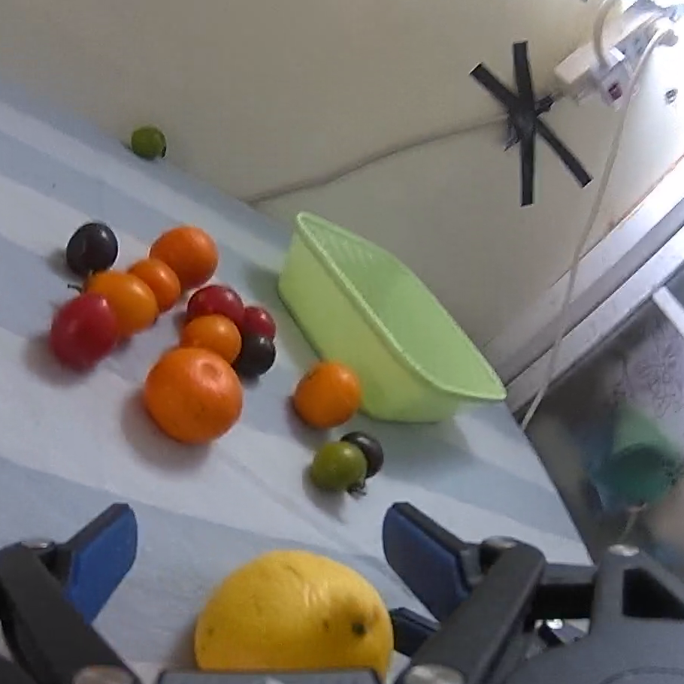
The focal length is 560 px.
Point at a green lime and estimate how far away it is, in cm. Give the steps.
Pixel: (339, 465)
Endpoints: (310, 466), (366, 466)
Apparent size = 366 - 310 = 56 px
Real size ≈ 2.8 cm
Distance from the camera = focal length · real size / apparent size = 560 · 2.8 / 56 = 28.0 cm
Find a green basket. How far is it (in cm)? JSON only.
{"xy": [360, 306], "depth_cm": 33.2}
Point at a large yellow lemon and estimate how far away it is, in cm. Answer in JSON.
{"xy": [289, 611], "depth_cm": 15.0}
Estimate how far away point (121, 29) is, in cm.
38.2
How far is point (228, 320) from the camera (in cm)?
27.1
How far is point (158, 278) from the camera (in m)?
0.265
